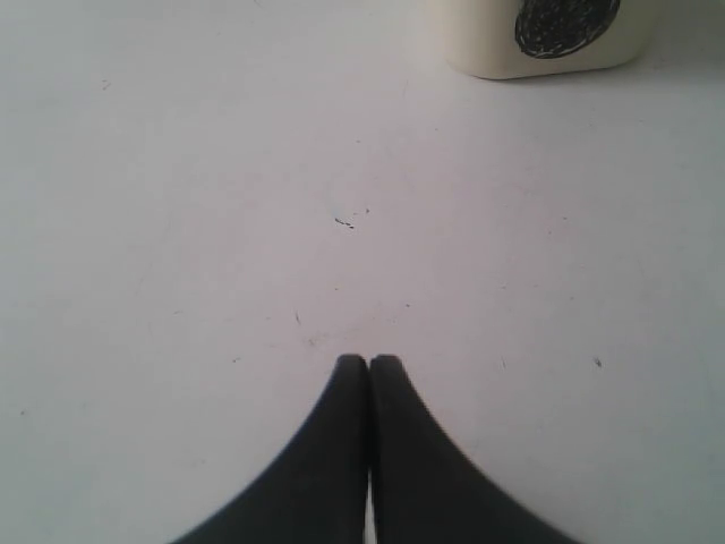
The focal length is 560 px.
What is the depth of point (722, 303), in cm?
28.8
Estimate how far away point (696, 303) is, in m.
0.289
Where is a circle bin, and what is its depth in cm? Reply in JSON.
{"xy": [544, 34], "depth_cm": 42.0}
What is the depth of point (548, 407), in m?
0.249
